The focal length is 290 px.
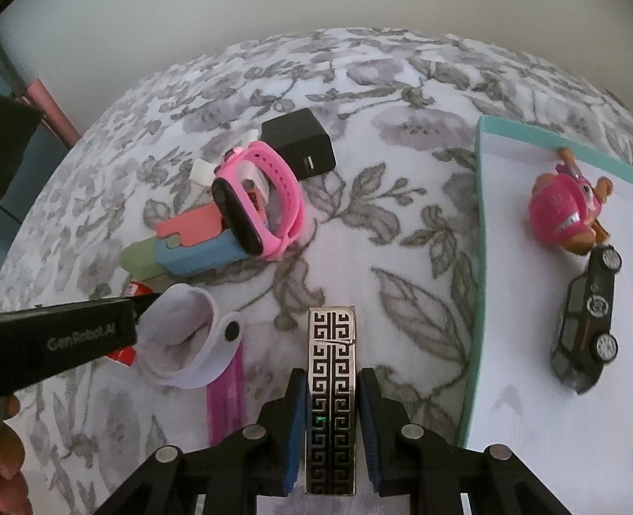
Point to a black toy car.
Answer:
[589, 313]

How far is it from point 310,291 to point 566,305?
0.126 meters

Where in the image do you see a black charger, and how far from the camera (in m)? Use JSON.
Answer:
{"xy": [298, 145], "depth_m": 0.170}

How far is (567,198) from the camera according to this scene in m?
0.098

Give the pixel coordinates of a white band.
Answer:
(192, 346)

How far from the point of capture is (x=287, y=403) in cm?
8.7

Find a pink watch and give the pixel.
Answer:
[267, 204]

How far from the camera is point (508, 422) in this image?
0.091m

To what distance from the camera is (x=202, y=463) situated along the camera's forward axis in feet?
0.194

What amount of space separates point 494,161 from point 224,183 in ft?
0.541

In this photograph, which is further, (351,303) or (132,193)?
(132,193)

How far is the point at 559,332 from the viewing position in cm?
9.0

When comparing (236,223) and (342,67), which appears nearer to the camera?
(236,223)

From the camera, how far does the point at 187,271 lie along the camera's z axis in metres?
0.160

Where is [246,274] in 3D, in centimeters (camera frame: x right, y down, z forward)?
(-4.0, 0.9, 16.3)

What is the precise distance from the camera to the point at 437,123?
7.60 inches

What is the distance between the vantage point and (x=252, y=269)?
164 mm

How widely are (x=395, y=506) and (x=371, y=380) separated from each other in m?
0.062

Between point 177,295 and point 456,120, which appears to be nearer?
point 177,295

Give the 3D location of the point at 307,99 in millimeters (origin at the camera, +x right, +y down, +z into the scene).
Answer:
(-9, -151, 247)

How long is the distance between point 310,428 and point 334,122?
0.212m

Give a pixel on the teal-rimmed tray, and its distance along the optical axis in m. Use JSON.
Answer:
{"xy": [513, 298], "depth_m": 0.117}

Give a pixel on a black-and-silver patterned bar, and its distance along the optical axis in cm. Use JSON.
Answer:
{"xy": [331, 346], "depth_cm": 11.3}
